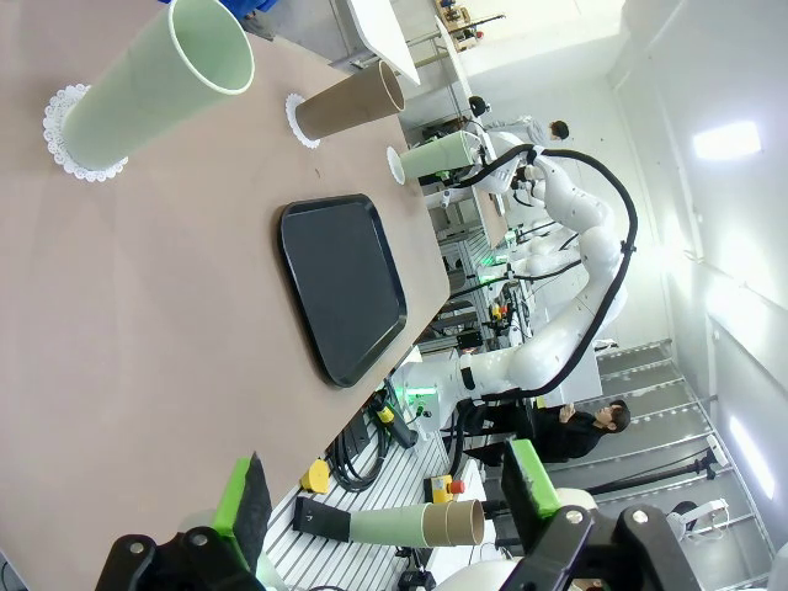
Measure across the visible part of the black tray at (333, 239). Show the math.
Physical size ≈ 26.2 cm
Edges: (319, 200), (371, 363)
Size in the image = √((371 − 319)² + (363 − 200)²) = 171 px
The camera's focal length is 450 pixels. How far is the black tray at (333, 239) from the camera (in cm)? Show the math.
Distance = focal length × physical size ÷ size in the image = 450 × 26.2 ÷ 171 = 68.9 cm
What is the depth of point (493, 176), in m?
1.16
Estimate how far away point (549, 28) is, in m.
3.41
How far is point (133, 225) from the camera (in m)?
0.35
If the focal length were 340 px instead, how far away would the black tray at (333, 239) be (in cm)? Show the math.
Distance = focal length × physical size ÷ size in the image = 340 × 26.2 ÷ 171 = 52.1 cm
